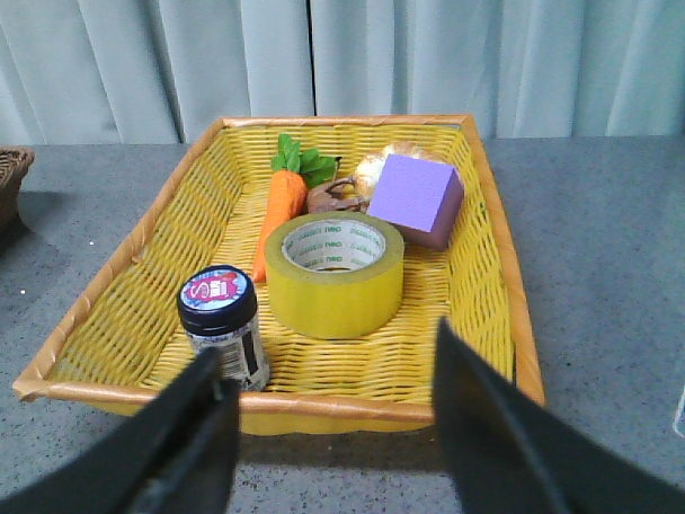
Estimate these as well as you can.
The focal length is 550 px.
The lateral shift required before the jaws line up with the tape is 1.5 cm to the right.
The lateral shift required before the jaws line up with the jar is 6.6 cm to the left.
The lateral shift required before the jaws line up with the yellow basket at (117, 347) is 14.3 cm to the left.
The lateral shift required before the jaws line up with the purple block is 7.6 cm to the right.
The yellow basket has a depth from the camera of 37.9 cm.
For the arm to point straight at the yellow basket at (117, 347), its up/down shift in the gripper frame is 13.6 cm down.
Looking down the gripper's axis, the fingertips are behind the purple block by 34.5 cm.
